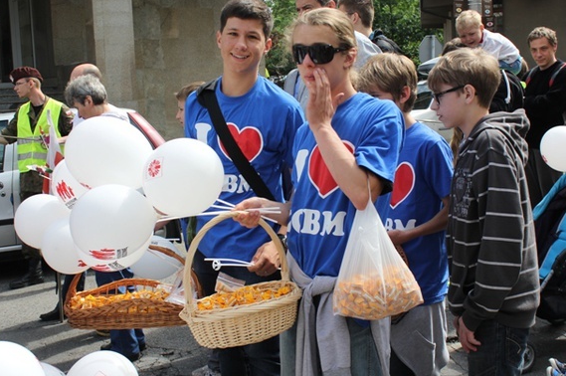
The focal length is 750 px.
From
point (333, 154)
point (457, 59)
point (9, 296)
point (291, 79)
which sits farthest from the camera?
point (9, 296)

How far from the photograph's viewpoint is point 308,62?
8.51ft

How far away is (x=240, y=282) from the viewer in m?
3.23

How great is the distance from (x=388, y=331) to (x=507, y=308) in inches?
19.5

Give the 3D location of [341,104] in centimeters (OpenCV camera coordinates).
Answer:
(21, -30, 272)

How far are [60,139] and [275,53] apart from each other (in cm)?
2572

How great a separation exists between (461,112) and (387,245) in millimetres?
841

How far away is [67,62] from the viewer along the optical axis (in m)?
15.3

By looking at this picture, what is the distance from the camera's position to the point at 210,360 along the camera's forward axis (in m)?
4.80

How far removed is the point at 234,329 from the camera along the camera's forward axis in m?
2.58

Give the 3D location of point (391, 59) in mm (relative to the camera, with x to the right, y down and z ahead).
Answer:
(504, -599, 3504)

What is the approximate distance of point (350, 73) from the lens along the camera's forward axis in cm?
283

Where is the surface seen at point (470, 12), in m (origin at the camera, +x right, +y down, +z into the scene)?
(1.65, -1.55, 6.65)

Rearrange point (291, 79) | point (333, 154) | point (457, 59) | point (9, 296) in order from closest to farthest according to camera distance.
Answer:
point (333, 154), point (457, 59), point (291, 79), point (9, 296)

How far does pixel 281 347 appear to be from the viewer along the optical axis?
2881 millimetres

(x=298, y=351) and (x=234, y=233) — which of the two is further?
(x=234, y=233)

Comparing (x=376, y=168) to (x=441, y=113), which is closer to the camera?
(x=376, y=168)

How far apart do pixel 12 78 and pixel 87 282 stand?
7.08 feet

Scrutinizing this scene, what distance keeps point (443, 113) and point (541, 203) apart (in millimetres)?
2241

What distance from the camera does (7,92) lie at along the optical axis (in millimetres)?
15687

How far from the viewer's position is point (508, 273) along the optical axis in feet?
9.04

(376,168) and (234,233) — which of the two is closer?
(376,168)

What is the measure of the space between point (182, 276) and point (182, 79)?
43.3 feet
